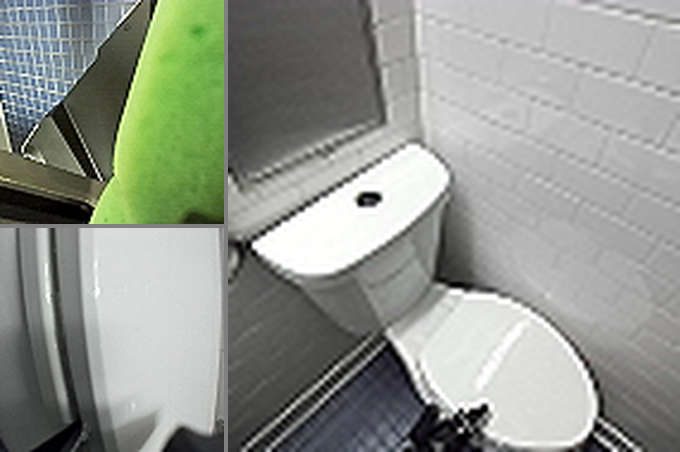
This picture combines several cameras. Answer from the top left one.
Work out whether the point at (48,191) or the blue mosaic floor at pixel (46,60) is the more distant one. the blue mosaic floor at pixel (46,60)
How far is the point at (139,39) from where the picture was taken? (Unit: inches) approximately 12.6in
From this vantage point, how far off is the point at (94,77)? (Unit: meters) approximately 0.423m
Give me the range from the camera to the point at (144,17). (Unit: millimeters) approximately 303mm
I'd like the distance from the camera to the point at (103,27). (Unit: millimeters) approximately 662mm
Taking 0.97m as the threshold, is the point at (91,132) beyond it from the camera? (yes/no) no
